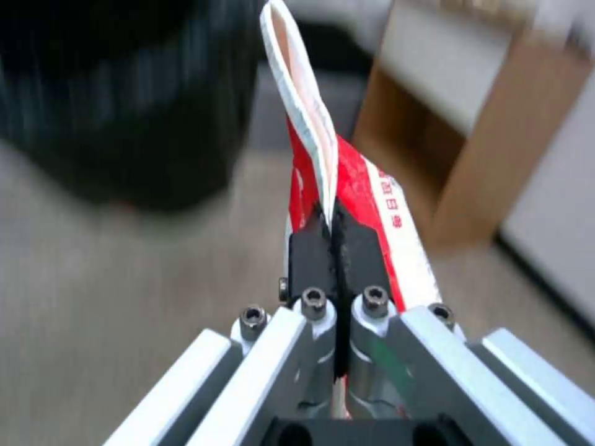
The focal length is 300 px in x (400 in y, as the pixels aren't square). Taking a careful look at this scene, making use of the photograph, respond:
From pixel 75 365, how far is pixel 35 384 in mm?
46

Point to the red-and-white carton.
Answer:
(347, 180)

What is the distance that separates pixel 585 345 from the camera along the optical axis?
744 millimetres

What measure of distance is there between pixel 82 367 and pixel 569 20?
3.938ft

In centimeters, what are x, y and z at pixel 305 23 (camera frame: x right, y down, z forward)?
(2.0, -39.9, 79.9)

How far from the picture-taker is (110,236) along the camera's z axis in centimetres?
61.9

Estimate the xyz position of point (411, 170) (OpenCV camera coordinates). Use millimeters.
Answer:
(384, -134, 1017)

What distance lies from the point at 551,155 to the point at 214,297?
2.951 ft

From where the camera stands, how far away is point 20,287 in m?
0.503

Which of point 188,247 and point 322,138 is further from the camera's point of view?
point 188,247

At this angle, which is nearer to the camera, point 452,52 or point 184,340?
point 184,340

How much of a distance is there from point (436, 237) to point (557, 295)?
0.342 m

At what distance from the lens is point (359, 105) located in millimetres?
1003

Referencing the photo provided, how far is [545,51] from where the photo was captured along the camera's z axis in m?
0.630

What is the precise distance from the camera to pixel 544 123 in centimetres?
74.3

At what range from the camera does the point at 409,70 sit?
0.801 m

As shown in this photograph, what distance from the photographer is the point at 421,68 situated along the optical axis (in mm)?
764

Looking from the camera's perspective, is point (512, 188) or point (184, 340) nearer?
point (184, 340)
